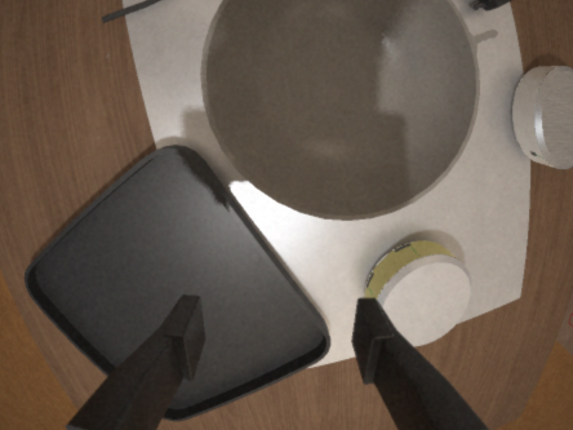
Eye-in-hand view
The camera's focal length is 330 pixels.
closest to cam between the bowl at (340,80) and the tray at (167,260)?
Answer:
Of the bowl at (340,80) and the tray at (167,260), the camera is closer to the bowl.
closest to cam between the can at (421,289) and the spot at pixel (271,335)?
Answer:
Of the can at (421,289) and the spot at pixel (271,335), the camera is closer to the can at (421,289).
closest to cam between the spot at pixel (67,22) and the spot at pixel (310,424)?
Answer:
Of the spot at pixel (67,22) and the spot at pixel (310,424), the camera is closer to the spot at pixel (67,22).
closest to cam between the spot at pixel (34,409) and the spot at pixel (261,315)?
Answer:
Of the spot at pixel (34,409) and the spot at pixel (261,315), the camera is closer to the spot at pixel (261,315).
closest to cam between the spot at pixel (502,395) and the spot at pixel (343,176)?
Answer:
Of the spot at pixel (502,395) and the spot at pixel (343,176), the camera is closer to the spot at pixel (343,176).
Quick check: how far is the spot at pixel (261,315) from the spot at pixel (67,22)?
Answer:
The spot at pixel (261,315) and the spot at pixel (67,22) are 27.2 cm apart.
